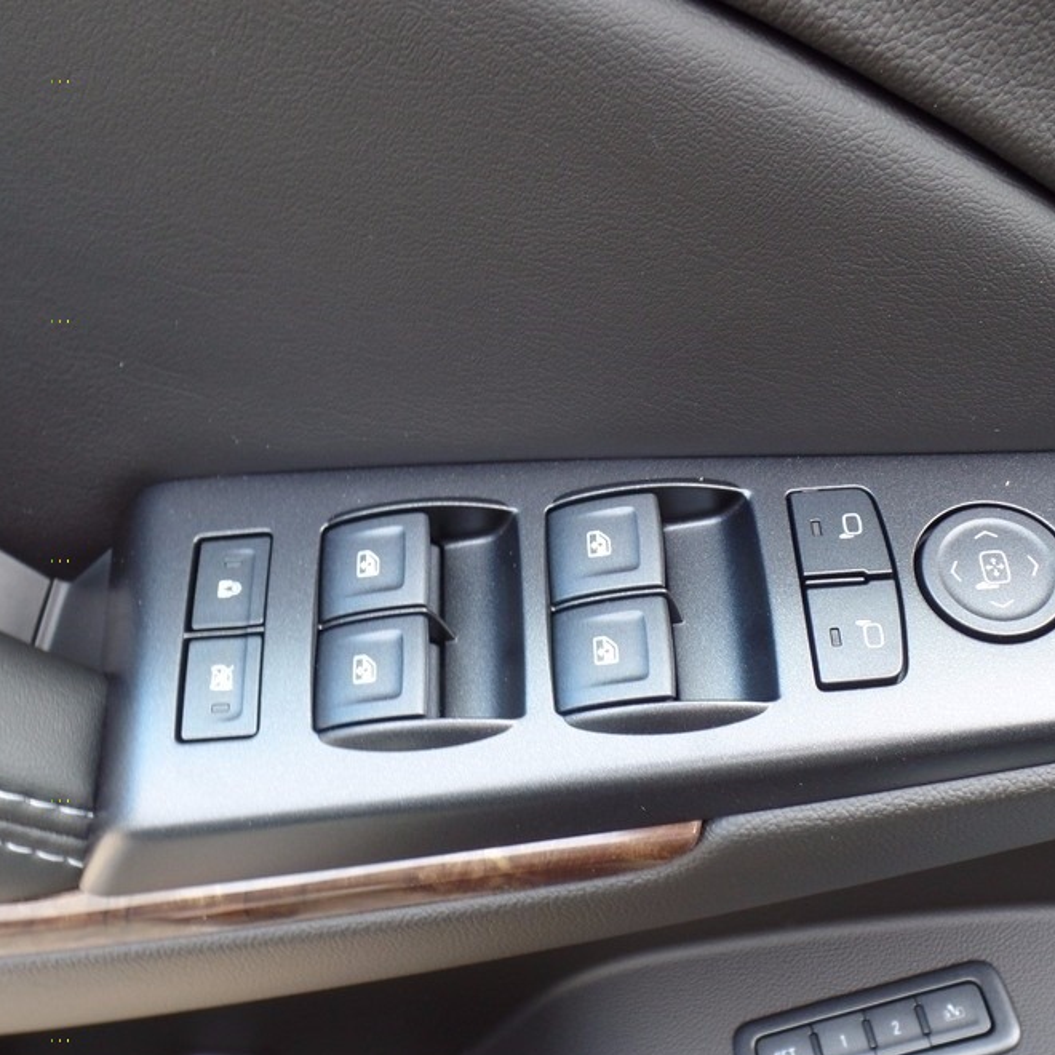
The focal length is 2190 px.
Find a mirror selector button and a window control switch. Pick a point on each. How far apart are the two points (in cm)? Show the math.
Mirror selector button: at (996, 573), depth ≈ 44.7 cm
Window control switch: at (613, 654), depth ≈ 44.6 cm
Gap across the image ≈ 8.0 cm
Depth gap = 44.7 − 44.6 = 0.1 cm
Straight-line distance = √(gap across the image² + depth gap²) = √(8.0² + 0.1²) = 8.0 cm
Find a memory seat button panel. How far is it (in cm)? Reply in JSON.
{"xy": [875, 1035], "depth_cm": 52.8}
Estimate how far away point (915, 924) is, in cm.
52.7
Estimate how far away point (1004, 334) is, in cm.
42.5
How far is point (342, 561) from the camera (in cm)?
46.2
